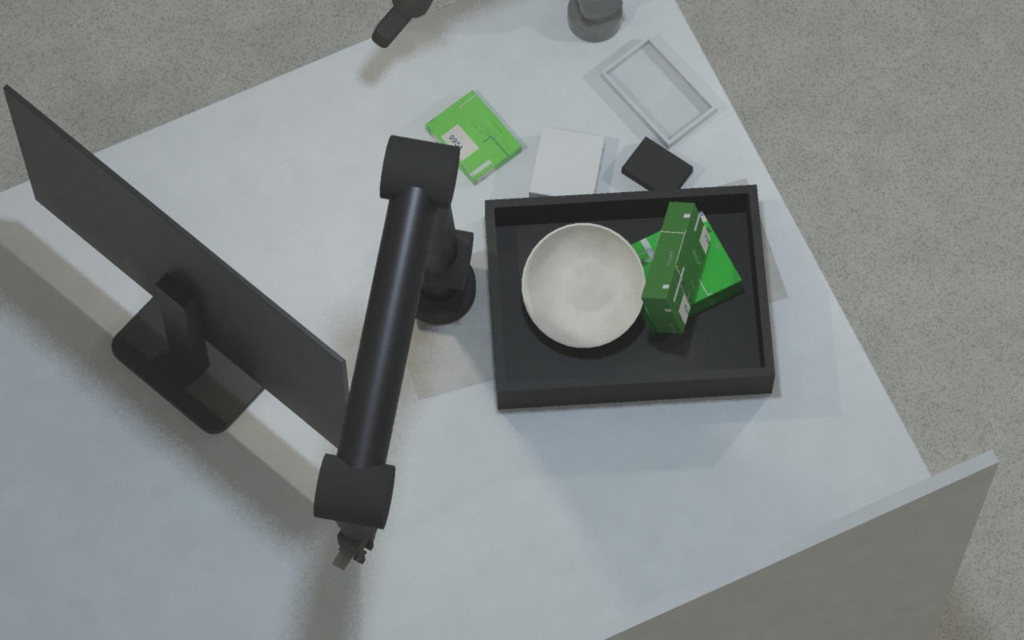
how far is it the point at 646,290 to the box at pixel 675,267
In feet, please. 0.2
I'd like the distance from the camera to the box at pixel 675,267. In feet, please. 17.3
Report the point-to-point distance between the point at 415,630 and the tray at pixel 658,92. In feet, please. 3.0
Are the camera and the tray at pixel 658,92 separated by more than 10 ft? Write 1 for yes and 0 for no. 1
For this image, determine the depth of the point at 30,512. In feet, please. 17.4
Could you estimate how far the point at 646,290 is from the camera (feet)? 17.3
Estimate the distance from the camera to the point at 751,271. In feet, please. 17.9
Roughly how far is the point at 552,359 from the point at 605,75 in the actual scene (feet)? 1.5
